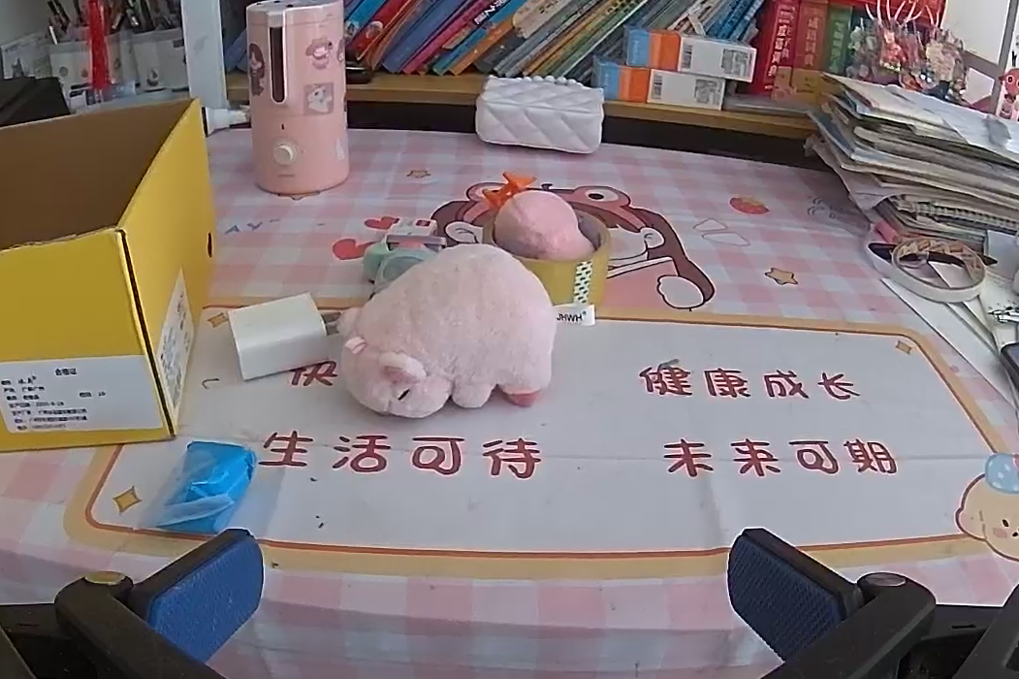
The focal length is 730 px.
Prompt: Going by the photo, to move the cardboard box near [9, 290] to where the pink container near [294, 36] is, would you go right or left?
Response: right

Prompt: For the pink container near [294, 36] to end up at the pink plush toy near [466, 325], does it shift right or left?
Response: right

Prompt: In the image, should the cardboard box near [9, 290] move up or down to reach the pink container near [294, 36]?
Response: up

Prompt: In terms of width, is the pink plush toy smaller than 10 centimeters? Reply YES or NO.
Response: YES

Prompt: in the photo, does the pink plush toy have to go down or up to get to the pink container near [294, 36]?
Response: up

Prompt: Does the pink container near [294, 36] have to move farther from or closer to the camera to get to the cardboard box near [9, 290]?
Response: closer

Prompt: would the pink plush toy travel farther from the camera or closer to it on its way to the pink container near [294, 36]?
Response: farther

